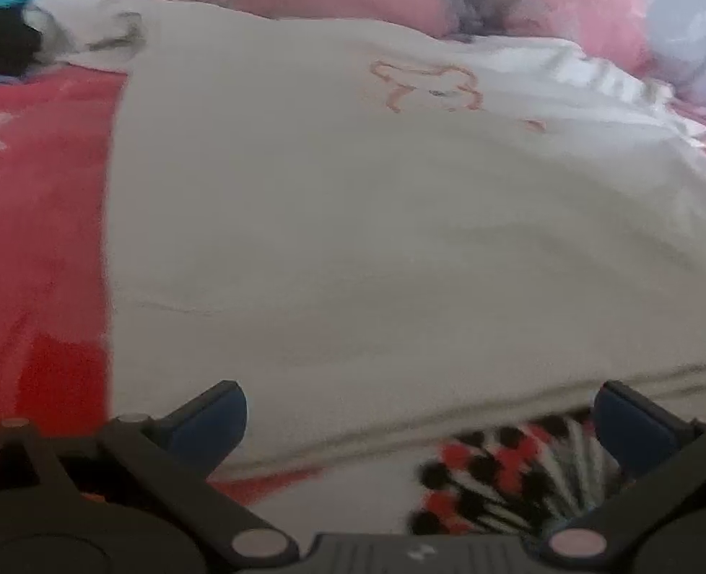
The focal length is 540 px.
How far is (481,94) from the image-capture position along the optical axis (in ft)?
1.446

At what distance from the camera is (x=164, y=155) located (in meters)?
0.267

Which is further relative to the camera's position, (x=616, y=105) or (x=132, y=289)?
(x=616, y=105)

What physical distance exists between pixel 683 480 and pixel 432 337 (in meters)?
0.134

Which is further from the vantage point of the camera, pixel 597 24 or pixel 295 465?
pixel 597 24

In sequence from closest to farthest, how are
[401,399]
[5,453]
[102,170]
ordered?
[5,453]
[401,399]
[102,170]

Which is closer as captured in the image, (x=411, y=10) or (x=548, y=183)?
(x=548, y=183)

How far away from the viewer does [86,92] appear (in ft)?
1.082

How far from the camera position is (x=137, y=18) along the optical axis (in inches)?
14.83

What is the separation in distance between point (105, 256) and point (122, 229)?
1.8 centimetres

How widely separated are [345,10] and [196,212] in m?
0.393

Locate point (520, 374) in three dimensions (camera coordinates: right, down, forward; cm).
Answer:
(6.1, 3.2, 18.7)

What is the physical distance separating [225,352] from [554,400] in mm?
116

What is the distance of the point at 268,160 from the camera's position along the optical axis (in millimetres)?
283

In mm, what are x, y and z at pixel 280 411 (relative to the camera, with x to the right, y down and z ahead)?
(-23, 38, 162)

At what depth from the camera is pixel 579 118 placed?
440mm

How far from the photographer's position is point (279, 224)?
240 mm

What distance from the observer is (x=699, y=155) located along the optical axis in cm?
43.4

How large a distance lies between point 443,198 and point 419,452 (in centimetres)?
16.0

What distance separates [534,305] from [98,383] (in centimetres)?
17.4

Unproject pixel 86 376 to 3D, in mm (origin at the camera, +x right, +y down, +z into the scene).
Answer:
(-88, 30, 158)

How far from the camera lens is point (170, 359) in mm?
169

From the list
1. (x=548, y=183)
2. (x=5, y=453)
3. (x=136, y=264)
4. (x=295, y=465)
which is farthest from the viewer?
(x=548, y=183)
